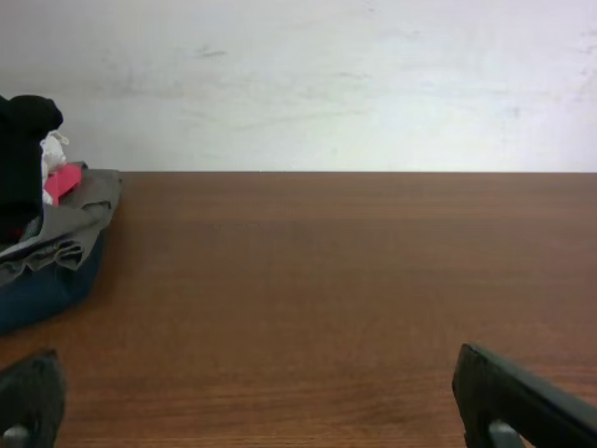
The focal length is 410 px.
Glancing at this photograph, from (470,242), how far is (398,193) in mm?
132

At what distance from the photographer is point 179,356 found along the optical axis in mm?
301

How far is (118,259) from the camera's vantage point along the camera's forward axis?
1.312ft

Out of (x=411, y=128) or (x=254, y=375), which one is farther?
(x=411, y=128)

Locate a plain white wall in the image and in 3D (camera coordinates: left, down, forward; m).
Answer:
[362, 75], at (-0.088, -0.208, 0.574)

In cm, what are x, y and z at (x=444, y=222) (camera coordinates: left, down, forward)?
(-17.8, -0.2, 51.4)

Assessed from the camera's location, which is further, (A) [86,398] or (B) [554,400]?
(A) [86,398]

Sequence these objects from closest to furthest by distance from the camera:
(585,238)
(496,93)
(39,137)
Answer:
(39,137) < (585,238) < (496,93)

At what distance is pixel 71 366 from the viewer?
284mm

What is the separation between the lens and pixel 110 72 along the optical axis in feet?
1.734

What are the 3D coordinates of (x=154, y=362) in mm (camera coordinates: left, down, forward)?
(108, 104, 295)

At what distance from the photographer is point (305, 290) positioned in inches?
14.99

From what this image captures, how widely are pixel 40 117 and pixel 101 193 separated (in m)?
0.087

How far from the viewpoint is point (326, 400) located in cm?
28.0

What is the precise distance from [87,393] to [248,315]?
0.136 metres

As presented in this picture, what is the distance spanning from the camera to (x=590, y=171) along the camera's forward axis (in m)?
0.694

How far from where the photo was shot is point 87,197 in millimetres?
374

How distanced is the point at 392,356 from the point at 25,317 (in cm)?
28.7

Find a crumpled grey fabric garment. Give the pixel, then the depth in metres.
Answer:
[76,230], 0.326 metres
